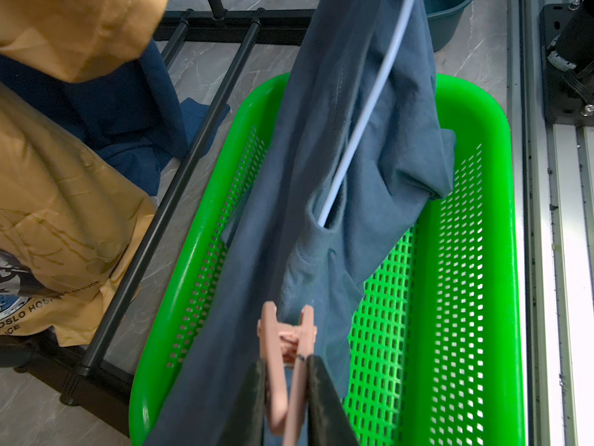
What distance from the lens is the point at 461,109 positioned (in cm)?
27.0

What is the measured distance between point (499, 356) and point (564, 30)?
39.7 centimetres

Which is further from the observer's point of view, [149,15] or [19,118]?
[19,118]

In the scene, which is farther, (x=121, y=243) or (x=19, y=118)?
(x=121, y=243)

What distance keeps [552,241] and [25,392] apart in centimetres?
63.1

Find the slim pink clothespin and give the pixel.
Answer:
[288, 346]

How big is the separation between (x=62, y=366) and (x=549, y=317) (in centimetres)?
50.2

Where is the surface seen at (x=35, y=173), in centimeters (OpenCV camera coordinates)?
(-17.9, -3.2, 18.1)

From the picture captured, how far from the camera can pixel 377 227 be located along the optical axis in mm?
265

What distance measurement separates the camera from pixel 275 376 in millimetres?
85

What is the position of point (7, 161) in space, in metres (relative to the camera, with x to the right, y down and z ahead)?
(-0.185, -0.037, 0.168)

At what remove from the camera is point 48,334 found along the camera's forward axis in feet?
1.086

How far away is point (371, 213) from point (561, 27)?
40.7 centimetres

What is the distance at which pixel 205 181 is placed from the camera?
402mm

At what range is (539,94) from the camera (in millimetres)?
362

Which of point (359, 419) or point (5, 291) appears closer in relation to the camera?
point (359, 419)

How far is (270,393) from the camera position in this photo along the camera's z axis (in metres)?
0.082

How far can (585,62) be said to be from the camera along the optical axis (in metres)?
0.337
